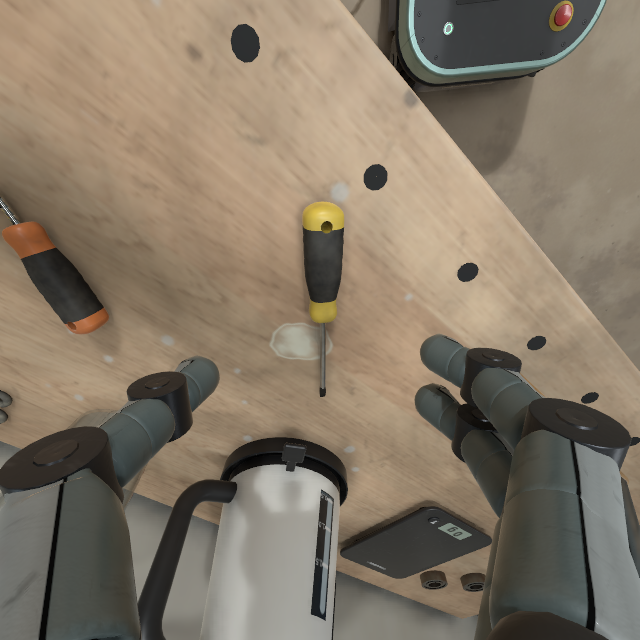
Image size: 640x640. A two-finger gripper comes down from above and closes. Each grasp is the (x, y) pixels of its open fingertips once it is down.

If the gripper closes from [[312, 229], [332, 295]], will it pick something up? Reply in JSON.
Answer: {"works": false, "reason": "too_narrow"}

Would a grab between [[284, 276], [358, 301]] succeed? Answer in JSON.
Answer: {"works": true}

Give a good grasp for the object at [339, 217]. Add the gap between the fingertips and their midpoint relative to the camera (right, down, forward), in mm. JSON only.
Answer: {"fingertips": [[292, 263], [353, 264]], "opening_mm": 53, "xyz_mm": [3, -49, 258]}

